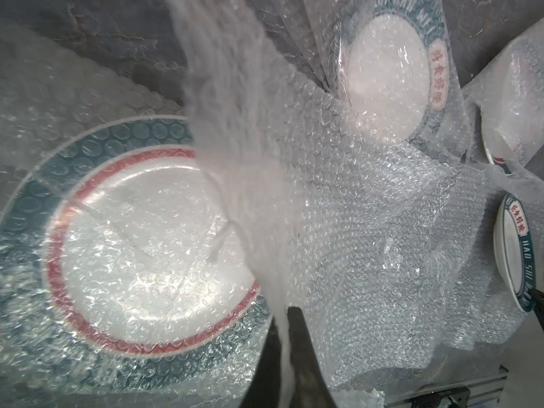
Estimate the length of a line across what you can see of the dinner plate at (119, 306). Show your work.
Actual size ≈ 19.7 cm
Edge pixels: (61, 147), (165, 385)
Apparent size = √((165 − 61)² + (385 − 147)²) = 260 px
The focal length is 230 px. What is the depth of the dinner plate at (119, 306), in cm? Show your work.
Depth = focal length × actual size ÷ apparent size = 230 × 19.7 ÷ 260 = 17.4 cm
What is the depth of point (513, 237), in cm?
41.6
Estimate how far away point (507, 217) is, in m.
0.41
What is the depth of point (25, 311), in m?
0.15
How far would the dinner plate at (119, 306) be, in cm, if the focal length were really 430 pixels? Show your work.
Depth = focal length × actual size ÷ apparent size = 430 × 19.7 ÷ 260 = 32.6 cm
